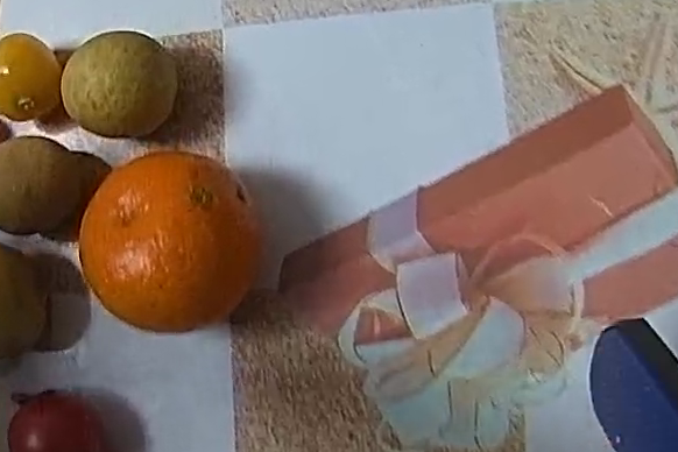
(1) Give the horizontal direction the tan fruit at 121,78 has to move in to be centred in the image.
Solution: right
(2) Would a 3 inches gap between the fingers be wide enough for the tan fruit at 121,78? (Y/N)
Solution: Y
